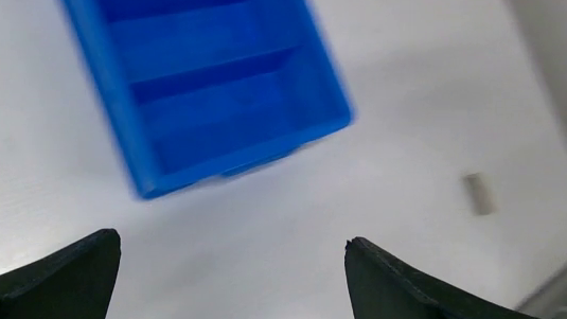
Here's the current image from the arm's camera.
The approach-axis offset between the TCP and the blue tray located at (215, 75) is 10 inches.
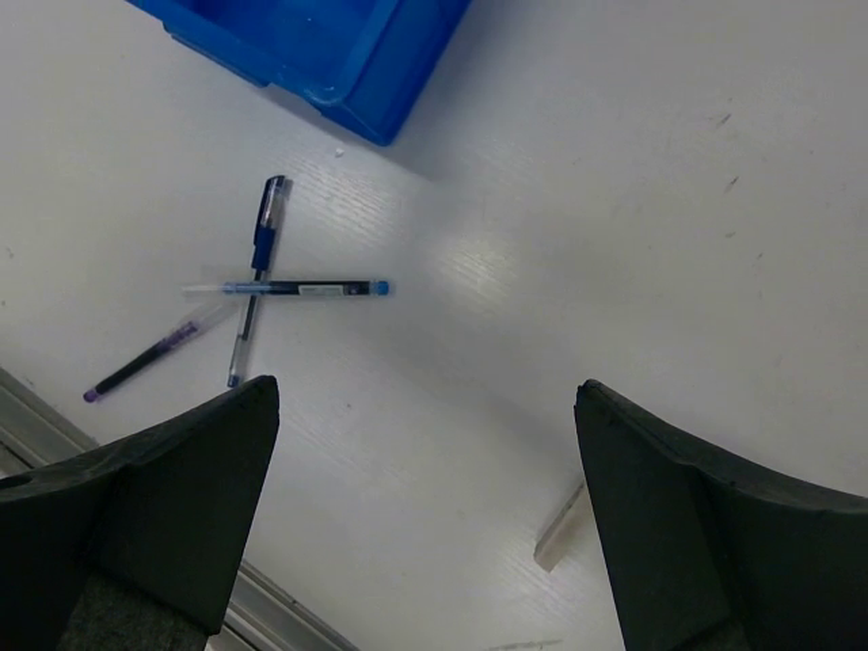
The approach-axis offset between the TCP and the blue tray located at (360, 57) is 7 inches.
